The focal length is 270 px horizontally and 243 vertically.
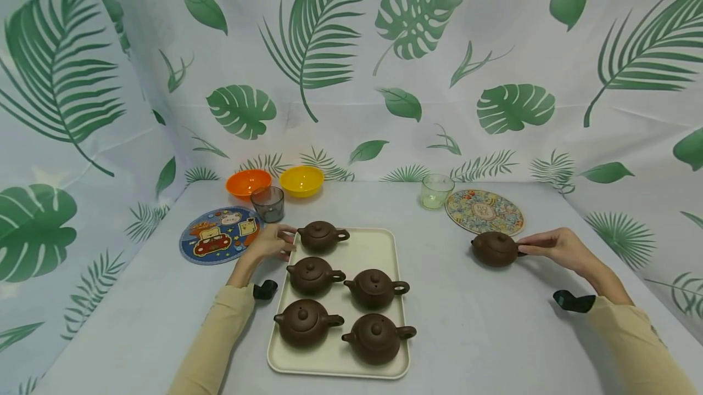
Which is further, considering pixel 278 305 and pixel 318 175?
pixel 318 175

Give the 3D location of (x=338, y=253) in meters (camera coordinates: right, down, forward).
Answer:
(-0.004, 0.131, 0.556)

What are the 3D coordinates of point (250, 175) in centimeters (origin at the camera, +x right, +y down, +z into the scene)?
(-23.4, -6.5, 69.2)

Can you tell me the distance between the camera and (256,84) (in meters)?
0.549

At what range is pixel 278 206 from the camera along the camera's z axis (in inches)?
23.33

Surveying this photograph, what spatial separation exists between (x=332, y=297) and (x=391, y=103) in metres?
0.441

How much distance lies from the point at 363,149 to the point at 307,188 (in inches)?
7.27

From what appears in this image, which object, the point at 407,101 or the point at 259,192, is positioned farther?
the point at 259,192

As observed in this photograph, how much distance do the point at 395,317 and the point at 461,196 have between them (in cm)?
40.0

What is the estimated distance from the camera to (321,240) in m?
0.540

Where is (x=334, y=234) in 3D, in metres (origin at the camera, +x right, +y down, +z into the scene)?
(-0.013, 0.083, 0.542)

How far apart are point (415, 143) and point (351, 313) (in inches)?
17.26

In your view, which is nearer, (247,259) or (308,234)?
(247,259)

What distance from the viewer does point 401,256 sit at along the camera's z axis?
53.9 cm

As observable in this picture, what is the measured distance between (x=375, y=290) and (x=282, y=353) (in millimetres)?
177

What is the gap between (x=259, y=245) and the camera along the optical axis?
0.468 m

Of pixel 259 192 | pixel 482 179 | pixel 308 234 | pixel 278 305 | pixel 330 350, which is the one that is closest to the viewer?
pixel 330 350

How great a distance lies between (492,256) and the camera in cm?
50.8

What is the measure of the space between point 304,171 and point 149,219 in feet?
1.220

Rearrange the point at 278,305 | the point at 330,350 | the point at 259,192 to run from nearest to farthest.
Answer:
the point at 330,350 < the point at 278,305 < the point at 259,192

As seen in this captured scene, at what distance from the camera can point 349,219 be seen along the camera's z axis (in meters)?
0.628

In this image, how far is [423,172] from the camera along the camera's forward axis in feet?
2.350

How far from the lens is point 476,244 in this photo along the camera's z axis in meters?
0.513
